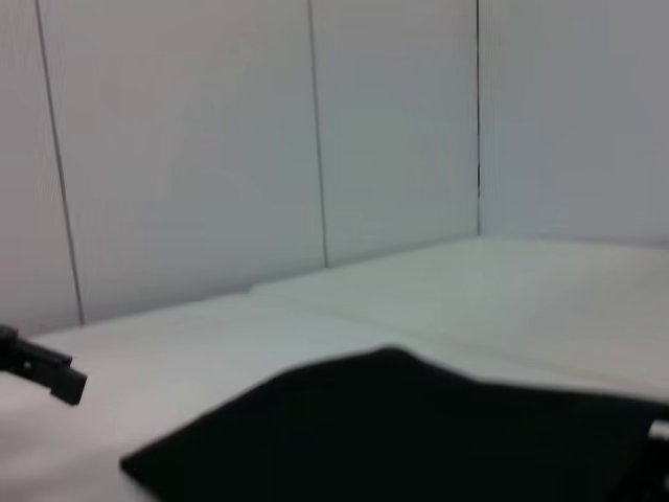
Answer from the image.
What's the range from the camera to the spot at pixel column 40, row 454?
~18.1 inches
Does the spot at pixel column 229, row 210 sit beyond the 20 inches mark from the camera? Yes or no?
yes
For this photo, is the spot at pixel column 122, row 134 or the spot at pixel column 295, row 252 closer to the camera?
the spot at pixel column 122, row 134
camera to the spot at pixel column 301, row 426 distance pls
~18.4 inches
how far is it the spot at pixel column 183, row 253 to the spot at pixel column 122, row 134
~7.4 inches
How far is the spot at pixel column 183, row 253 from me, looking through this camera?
~37.0 inches
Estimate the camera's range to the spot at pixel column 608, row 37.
~41.8 inches
